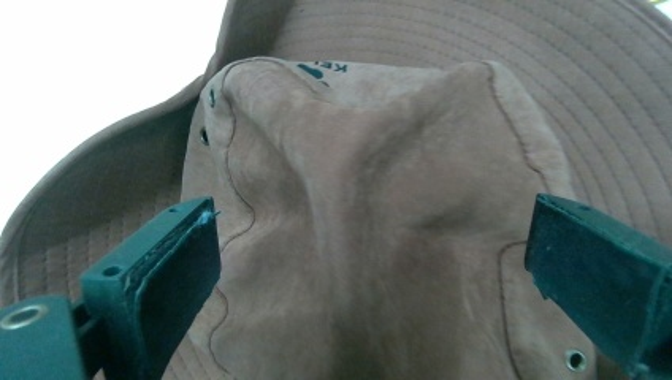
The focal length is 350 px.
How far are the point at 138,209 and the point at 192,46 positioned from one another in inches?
4.79

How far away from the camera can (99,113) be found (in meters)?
0.235

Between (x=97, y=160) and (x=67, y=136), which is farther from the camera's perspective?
(x=67, y=136)

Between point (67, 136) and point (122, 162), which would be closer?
point (122, 162)

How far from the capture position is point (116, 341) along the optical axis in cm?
6.1

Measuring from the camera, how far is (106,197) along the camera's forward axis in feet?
0.559

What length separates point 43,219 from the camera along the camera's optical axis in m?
0.154

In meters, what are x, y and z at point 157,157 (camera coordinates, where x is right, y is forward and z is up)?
(-0.091, 0.175, 0.017)

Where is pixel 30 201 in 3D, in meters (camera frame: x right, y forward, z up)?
(-0.130, 0.145, -0.005)

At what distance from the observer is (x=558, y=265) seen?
85mm

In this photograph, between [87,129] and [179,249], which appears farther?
[87,129]

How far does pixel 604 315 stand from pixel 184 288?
9.2cm

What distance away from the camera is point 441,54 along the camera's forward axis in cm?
20.7

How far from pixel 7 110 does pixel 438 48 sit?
299mm

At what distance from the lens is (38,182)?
0.475 feet

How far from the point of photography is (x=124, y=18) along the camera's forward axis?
0.243m

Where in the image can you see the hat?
[381,214]
